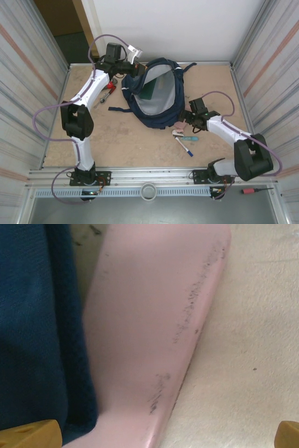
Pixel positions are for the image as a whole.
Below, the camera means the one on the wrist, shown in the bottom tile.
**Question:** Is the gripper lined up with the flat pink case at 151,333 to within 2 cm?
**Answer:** No.

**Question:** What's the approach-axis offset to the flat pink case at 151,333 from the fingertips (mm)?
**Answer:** About 38 mm.

